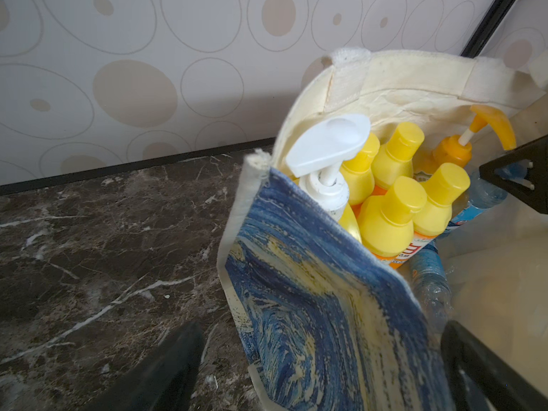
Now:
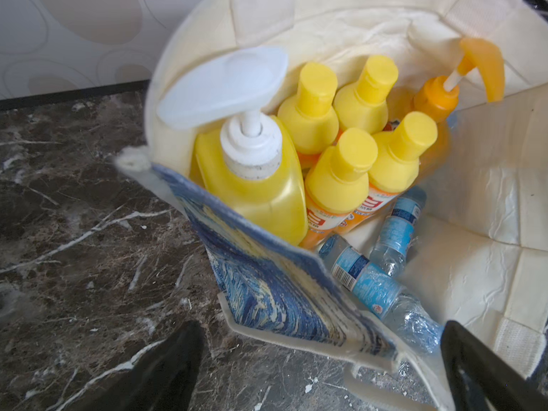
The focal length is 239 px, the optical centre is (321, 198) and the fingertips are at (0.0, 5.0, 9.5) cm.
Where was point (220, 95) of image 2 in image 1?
[328, 148]
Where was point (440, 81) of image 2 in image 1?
[455, 138]
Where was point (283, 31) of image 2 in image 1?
[351, 102]
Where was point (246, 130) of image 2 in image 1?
[325, 180]
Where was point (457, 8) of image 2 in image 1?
[467, 87]
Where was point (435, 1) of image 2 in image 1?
[450, 84]
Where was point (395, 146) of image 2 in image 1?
[432, 192]
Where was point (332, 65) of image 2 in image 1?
[371, 131]
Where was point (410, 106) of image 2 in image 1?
[430, 160]
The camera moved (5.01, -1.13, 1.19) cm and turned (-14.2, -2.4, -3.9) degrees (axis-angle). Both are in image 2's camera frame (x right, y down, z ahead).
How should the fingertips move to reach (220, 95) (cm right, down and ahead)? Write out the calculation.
In image 1: (328, 148)
Lens distortion: small
With the camera's turn undone = (328, 148) rotated by (14.2, 2.4, 3.9) degrees = (345, 82)
Parallax in x = 345 − 220 = 125 px
Pixels from centre = 345 − 321 = 24 px
Depth = (focal length × move right − pixels from centre × move ahead) ÷ parallax = (239 × 5.01 − 24 × 1.19) ÷ 125 = (1197.39 − 28.56) ÷ 125 = 1168.83 ÷ 125 = 9.4 cm
Right of the camera ≈ -3.9 cm
Down from the camera ≈ -3.8 cm
Offset = (right, down, depth) − fingertips = (-3.9, -3.8, 9.4) − (0.0, 5.0, 9.5) = (-3.9, -8.8, -0.1) cm
Between the fingers? no
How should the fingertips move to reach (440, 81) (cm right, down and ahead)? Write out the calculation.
In image 1: (455, 138)
Lens distortion: small
With the camera's turn undone = (455, 138) rotated by (14.2, 2.4, 3.9) degrees = (489, 78)
Parallax in x = 489 − 440 = 49 px
Pixels from centre = 489 − 321 = 168 px
Depth = (focal length × move right − pixels from centre × move ahead) ÷ parallax = (239 × 5.01 − 168 × 1.19) ÷ 49 = (1197.39 − 199.92) ÷ 49 = 997.47 ÷ 49 = 20.4 cm
Right of the camera ≈ 10.1 cm
Down from the camera ≈ -9.4 cm
Offset = (right, down, depth) − fingertips = (10.1, -9.4, 20.4) − (0.0, 5.0, 9.5) = (10.1, -14.4, 10.9) cm
Between the fingers? no
